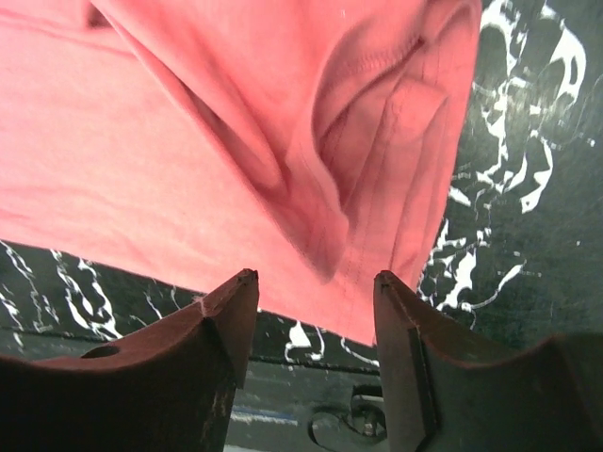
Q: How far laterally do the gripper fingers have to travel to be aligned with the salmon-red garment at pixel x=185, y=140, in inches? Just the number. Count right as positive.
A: -2.6
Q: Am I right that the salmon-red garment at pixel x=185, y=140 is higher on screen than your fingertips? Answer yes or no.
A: yes
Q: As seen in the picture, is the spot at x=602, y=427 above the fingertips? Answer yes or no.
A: no
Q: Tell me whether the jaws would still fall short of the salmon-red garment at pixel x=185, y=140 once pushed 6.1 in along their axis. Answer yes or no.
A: no
